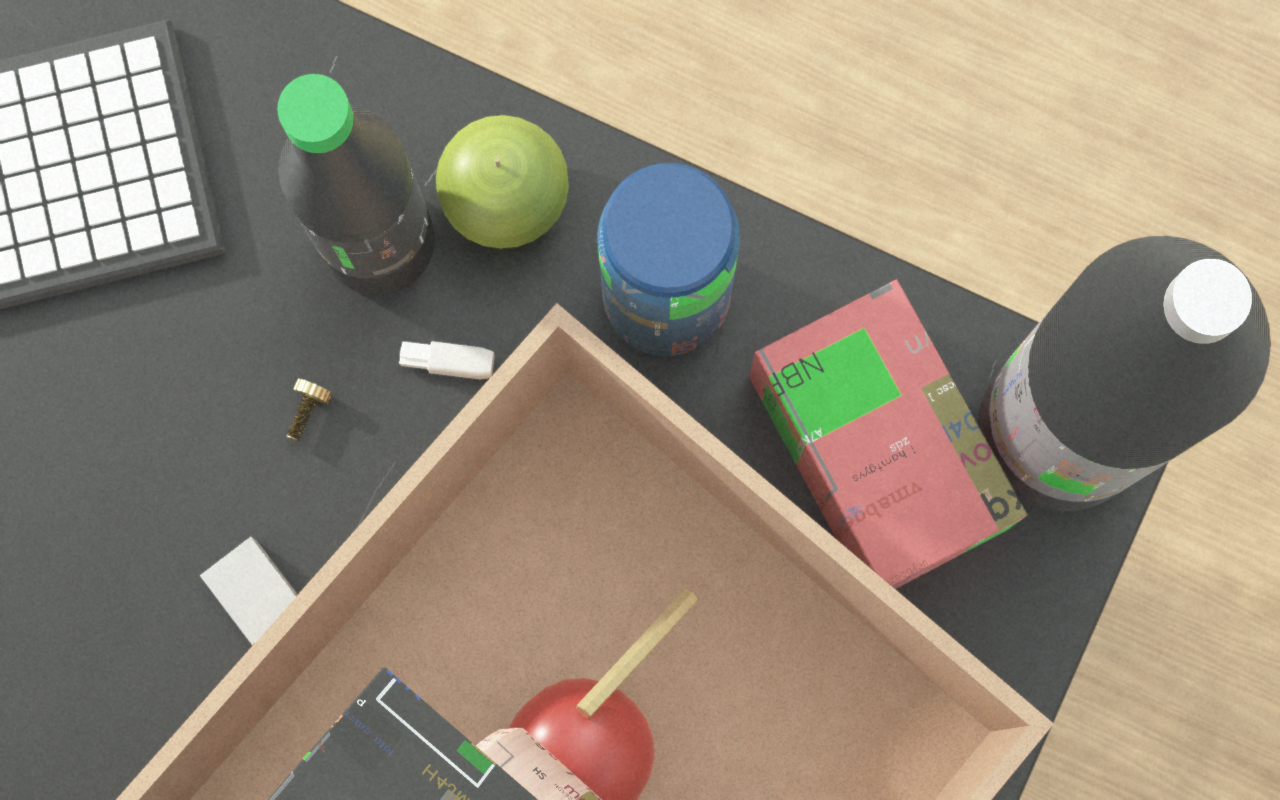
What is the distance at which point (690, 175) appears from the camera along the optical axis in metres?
1.023

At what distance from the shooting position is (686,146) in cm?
188.5

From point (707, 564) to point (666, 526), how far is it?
29 mm

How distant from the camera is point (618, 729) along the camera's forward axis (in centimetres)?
105.4

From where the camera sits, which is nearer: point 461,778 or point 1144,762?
point 461,778

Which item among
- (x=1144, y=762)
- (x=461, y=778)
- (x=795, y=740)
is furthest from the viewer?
(x=1144, y=762)

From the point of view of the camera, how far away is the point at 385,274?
1123 millimetres

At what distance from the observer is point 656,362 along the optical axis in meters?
1.158

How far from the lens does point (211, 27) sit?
1.190 metres

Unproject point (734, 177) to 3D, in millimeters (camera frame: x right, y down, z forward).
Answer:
(80, -189, 1880)

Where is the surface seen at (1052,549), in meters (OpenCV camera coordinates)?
(0.213, 0.077, 1.140)

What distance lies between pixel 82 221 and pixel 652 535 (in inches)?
13.36

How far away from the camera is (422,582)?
44.69 inches

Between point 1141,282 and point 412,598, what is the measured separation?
1.409 feet

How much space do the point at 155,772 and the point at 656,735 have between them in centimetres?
25.7

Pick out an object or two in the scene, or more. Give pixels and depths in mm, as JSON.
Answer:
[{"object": "jar", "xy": [667, 258], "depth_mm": 1017}, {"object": "bottle", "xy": [1126, 372], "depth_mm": 892}]

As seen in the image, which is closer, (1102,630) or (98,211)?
(98,211)

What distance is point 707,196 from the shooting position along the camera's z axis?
1.022 metres
